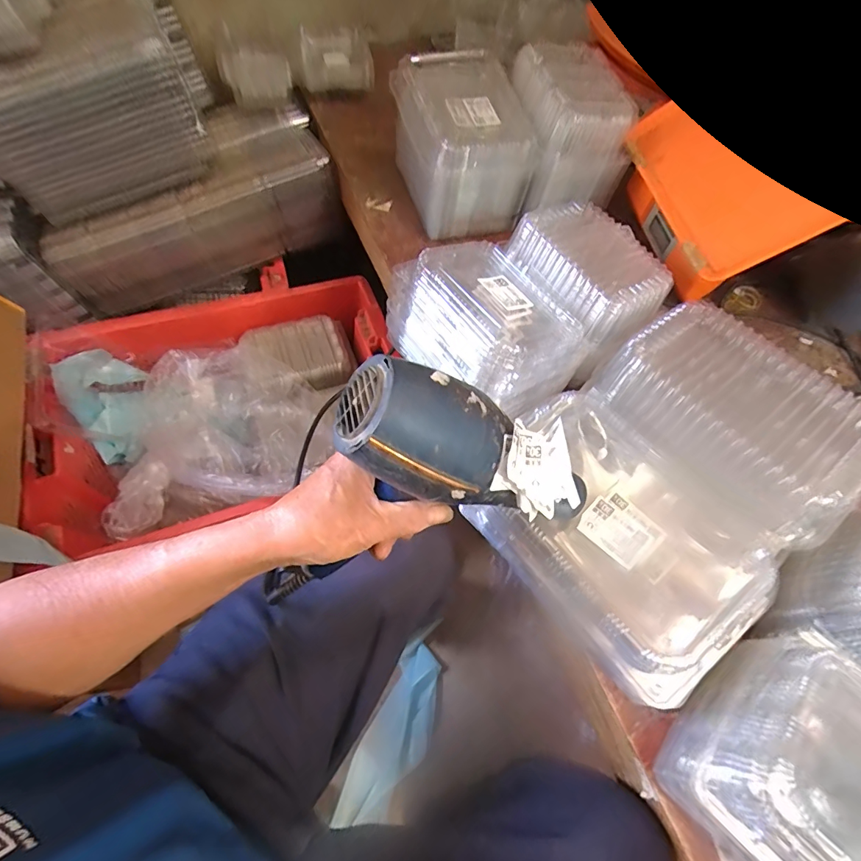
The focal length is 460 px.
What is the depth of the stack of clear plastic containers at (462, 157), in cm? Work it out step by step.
Opposite edges: (462, 51), (462, 237)
Actual size ≈ 29.8 cm
Size in pixels = 237 − 51 = 186 px
Distance from the camera = focal length × actual size / size in pixels = 460 × 29.8 / 186 = 73.7 cm
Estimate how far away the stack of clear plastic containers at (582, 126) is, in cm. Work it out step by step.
Opposite edges: (574, 43), (574, 201)
Actual size ≈ 25.5 cm
Size in pixels = 201 − 43 = 158 px
Distance from the camera = focal length × actual size / size in pixels = 460 × 25.5 / 158 = 74.2 cm
